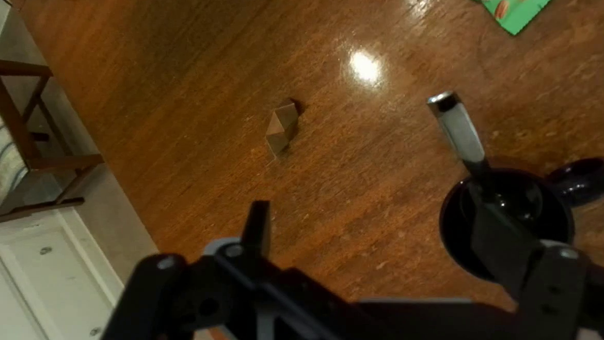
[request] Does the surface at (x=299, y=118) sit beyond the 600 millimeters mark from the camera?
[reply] No
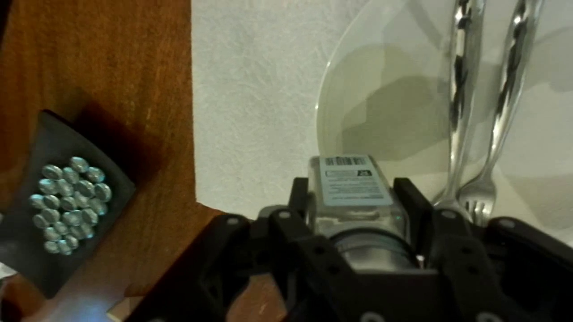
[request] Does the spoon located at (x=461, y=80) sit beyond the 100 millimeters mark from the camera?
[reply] Yes
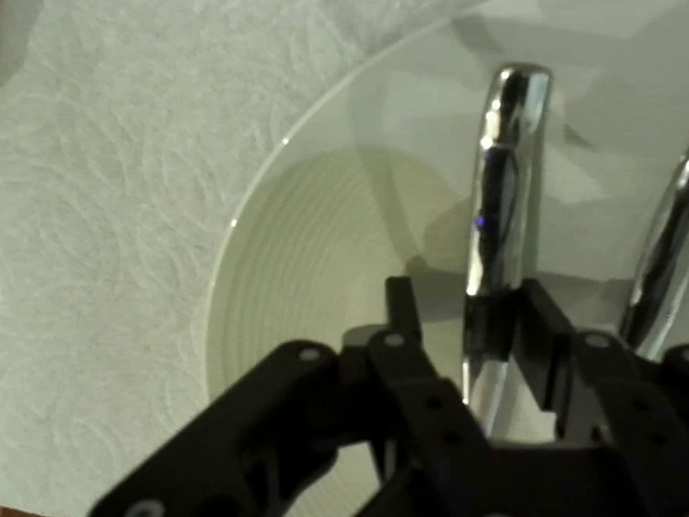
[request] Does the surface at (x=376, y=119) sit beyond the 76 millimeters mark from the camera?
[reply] Yes
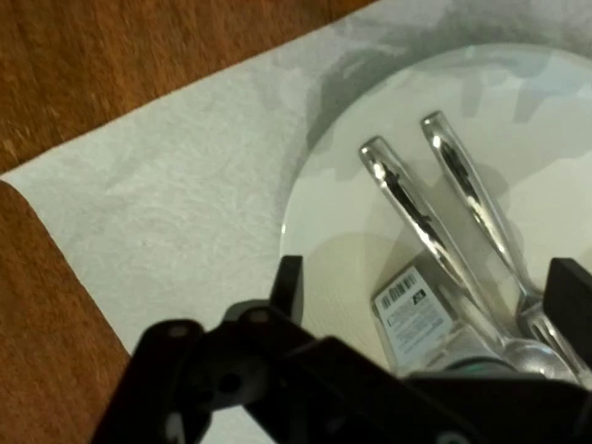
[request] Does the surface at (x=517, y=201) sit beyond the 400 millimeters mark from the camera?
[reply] No
